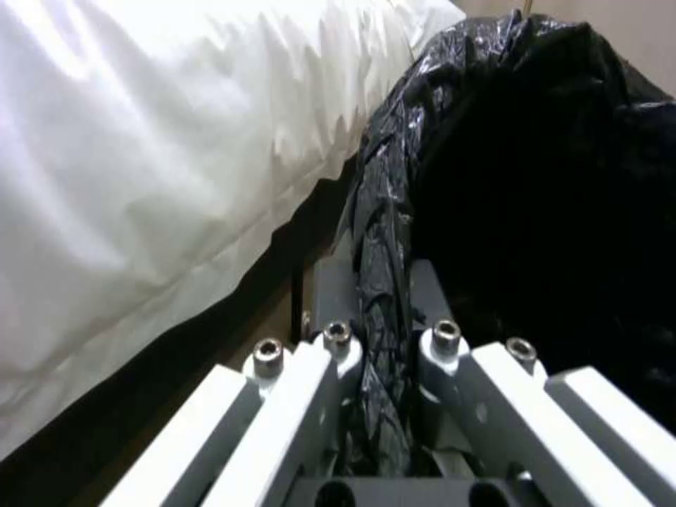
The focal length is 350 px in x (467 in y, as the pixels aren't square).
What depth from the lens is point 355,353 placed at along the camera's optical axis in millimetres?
93

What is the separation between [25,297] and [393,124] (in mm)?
223

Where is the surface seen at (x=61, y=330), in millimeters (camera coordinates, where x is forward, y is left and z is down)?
(219, 180, 38)

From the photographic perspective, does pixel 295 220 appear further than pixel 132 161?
Yes

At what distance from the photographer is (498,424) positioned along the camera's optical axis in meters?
0.073

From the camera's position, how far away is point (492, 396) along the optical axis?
0.074 m

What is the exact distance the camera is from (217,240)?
0.313 meters

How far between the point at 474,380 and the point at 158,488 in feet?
0.223

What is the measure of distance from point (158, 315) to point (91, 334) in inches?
2.09

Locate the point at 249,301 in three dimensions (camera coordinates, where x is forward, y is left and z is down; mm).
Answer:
(505, 131, 55)

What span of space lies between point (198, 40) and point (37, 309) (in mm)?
186

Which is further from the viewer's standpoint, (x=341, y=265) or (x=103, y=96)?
(x=103, y=96)

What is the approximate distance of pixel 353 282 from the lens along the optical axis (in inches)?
4.47

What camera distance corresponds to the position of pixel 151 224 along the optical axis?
25.3 centimetres

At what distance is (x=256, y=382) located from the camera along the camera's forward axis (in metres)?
0.087

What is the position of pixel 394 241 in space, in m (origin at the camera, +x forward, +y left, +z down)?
(0.104, -0.017, -0.002)

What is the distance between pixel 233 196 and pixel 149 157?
83mm

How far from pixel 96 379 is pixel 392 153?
0.267 m

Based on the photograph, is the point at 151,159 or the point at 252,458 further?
the point at 151,159

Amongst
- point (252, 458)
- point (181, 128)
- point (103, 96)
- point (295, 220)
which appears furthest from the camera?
point (295, 220)

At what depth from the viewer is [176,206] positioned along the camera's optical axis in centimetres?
26.8

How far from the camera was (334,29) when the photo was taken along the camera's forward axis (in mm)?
482

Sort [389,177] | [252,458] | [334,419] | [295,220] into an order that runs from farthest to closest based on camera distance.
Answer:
1. [295,220]
2. [389,177]
3. [334,419]
4. [252,458]
